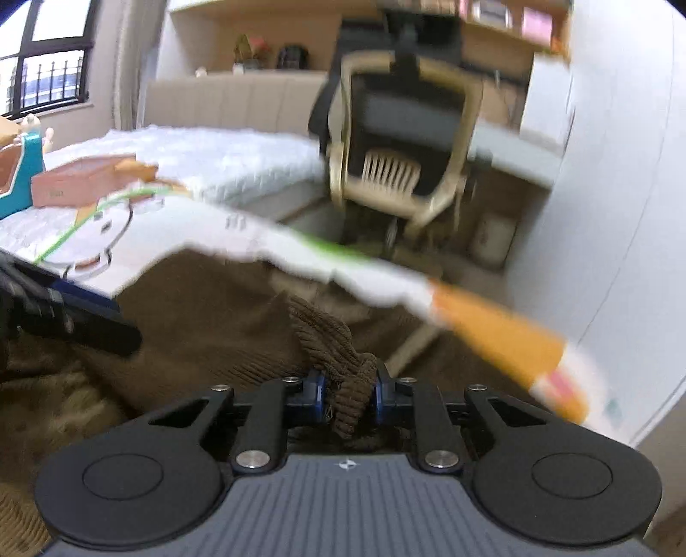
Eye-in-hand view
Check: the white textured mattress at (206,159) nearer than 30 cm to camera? nope
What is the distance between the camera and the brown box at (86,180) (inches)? 16.1 in, roughly.
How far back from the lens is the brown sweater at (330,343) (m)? Its depth is about 0.149 m.
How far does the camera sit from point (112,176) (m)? 0.481 m, roughly.
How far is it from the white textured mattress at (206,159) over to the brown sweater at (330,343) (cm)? Around 69.7 cm, point to point.
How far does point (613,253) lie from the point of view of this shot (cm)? That's 56.7 cm.
